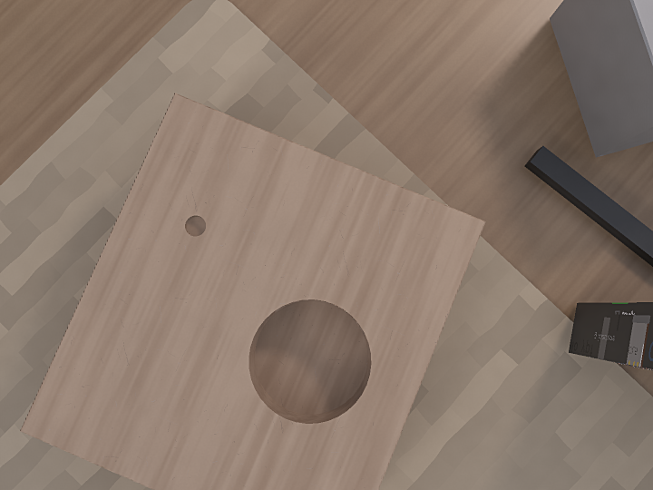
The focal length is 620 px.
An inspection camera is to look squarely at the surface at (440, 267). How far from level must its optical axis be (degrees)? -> 90
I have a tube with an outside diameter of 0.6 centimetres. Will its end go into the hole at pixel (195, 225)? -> Yes
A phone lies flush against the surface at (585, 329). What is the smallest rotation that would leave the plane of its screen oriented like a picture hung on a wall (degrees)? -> 0
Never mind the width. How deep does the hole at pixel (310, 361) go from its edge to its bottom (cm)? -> 2.0
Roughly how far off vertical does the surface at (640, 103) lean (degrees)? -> 0
